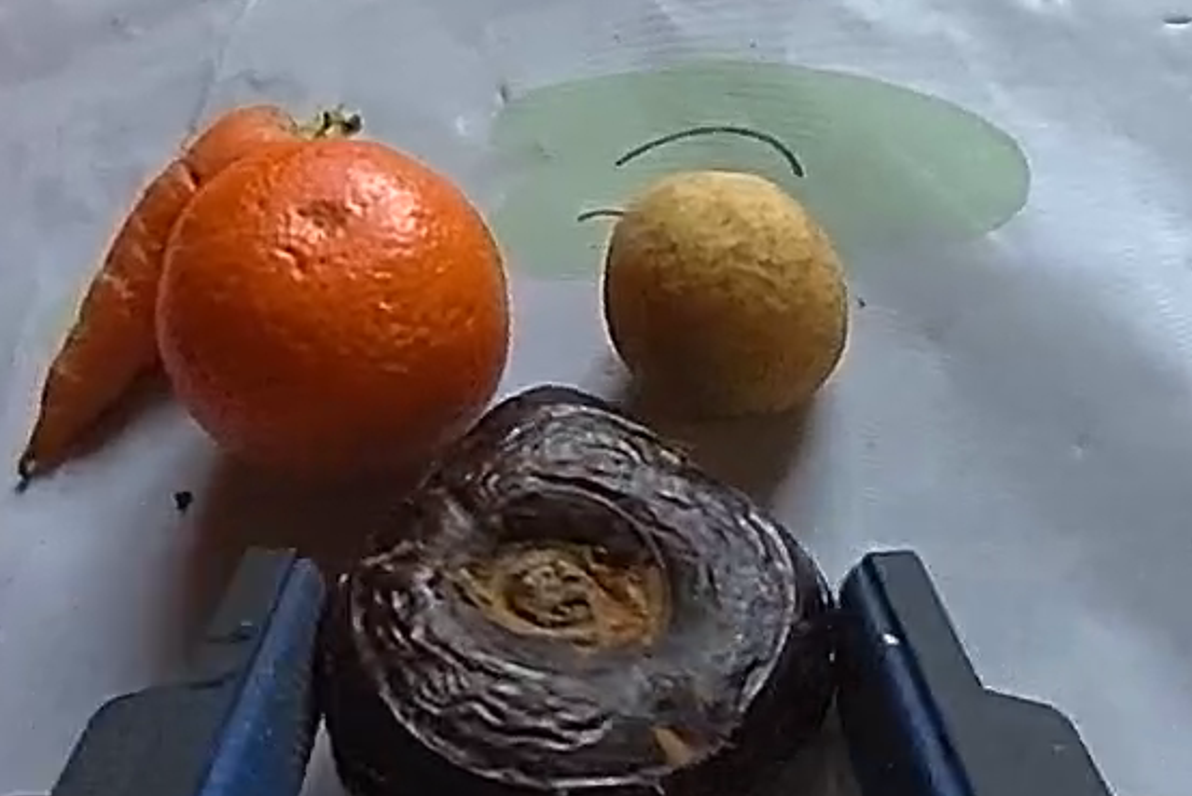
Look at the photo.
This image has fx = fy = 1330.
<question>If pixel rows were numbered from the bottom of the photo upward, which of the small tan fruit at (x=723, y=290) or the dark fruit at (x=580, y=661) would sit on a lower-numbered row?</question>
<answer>the dark fruit</answer>
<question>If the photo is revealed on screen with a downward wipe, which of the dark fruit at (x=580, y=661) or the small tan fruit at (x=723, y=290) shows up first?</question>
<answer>the small tan fruit</answer>
